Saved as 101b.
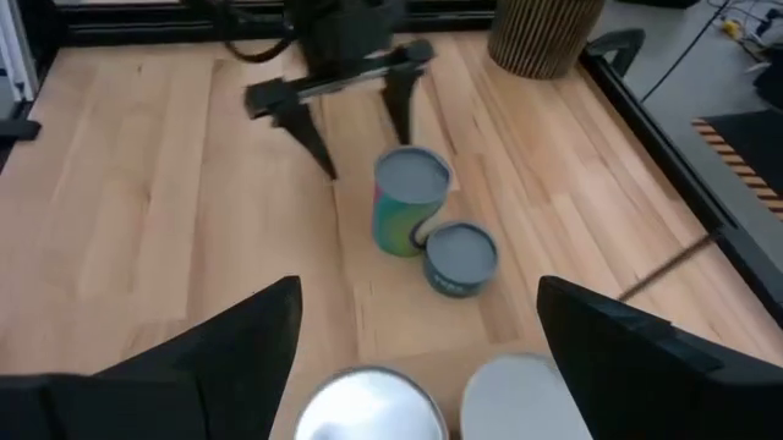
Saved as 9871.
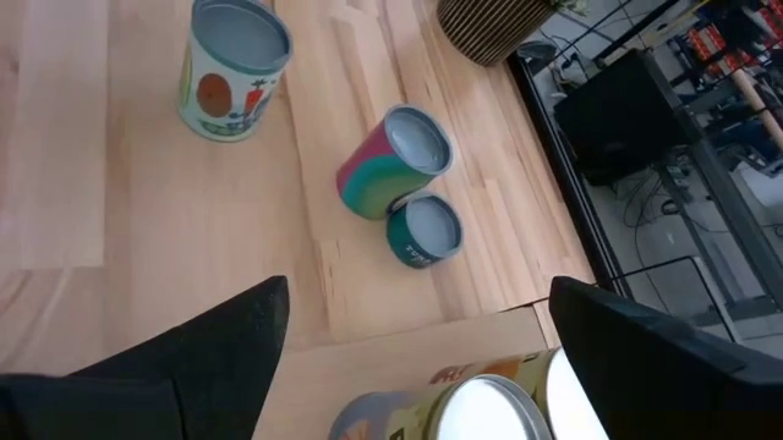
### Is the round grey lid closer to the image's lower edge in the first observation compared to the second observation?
yes

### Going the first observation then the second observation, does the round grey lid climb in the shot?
yes

